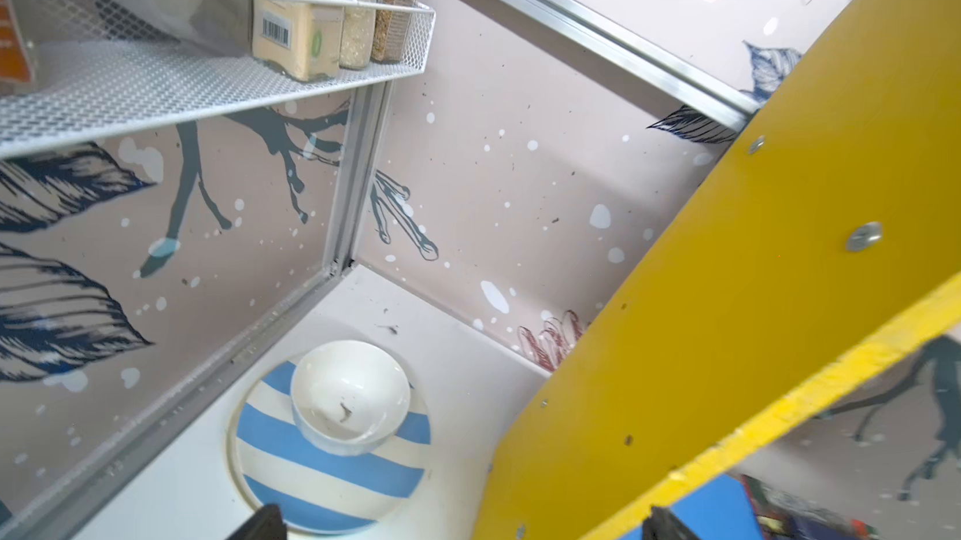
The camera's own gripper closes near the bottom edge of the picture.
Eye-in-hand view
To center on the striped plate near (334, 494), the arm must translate left.
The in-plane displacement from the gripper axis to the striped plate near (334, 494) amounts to 13 cm to the left and 24 cm down.
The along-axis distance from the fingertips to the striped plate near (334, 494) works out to 20 cm.
